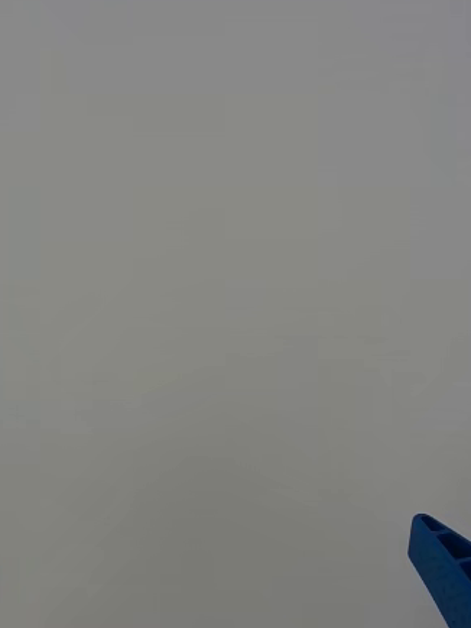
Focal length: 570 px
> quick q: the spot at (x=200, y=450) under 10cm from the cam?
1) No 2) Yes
1) No
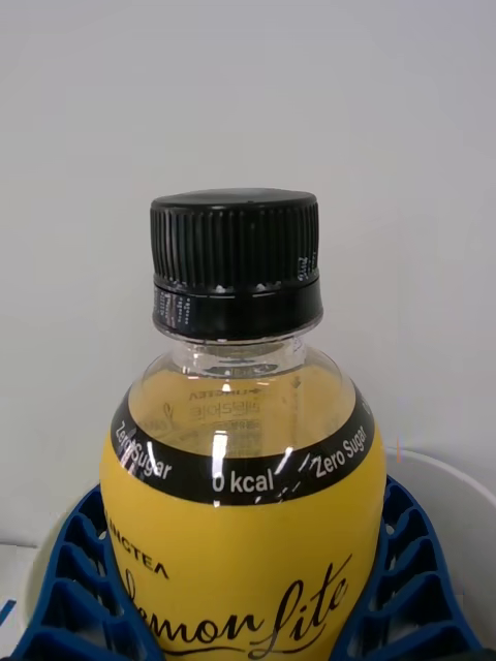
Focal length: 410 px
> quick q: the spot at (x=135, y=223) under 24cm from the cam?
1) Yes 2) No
2) No
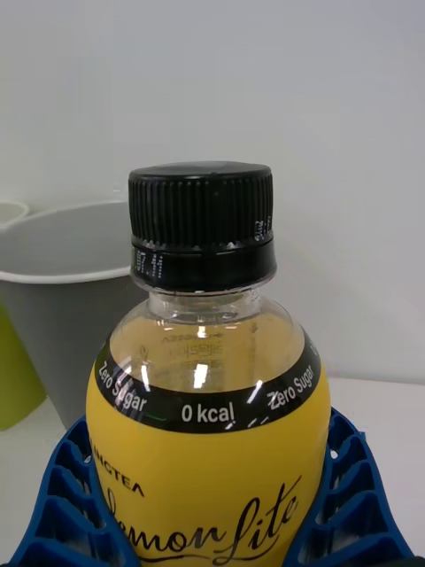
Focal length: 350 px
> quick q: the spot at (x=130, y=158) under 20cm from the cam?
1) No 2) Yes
1) No
